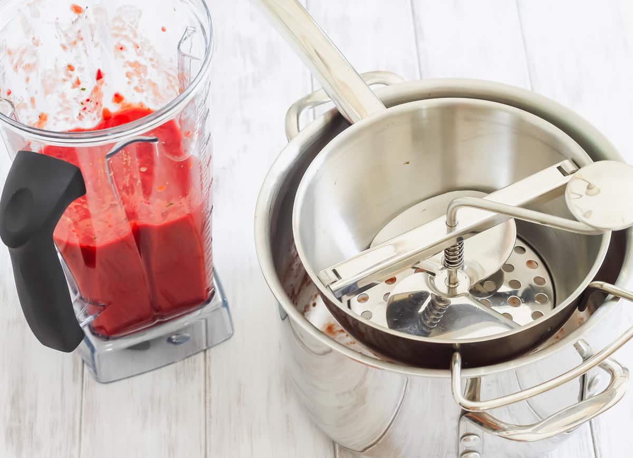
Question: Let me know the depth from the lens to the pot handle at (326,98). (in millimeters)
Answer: 948 mm

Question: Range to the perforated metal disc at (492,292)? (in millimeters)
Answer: 930 mm

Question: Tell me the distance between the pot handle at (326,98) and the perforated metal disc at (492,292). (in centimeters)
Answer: 19.9 cm

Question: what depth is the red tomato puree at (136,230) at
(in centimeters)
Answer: 89.0 cm

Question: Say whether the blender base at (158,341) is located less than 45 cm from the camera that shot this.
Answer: nope

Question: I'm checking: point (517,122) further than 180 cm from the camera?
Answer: nope

